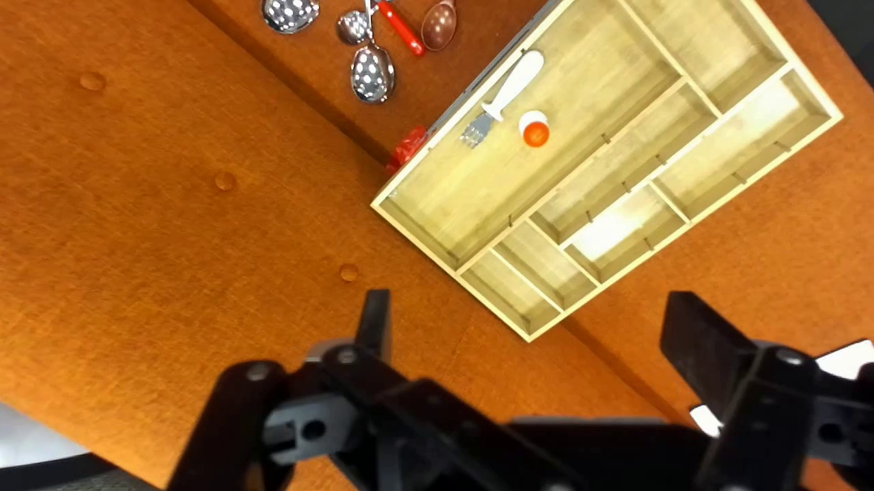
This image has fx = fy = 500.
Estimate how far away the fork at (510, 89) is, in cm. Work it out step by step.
Real span ≈ 13.8 cm
Opposite edges: (465, 144), (541, 54)
Span in the image = sqrt((541 - 465)^2 + (144 - 54)^2) = 118 px
Depth = focal length * real span / span in the image = 500 * 13.8 / 118 = 58.5 cm
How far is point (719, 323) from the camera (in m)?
0.133
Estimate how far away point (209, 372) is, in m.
0.519
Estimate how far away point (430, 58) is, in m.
0.711
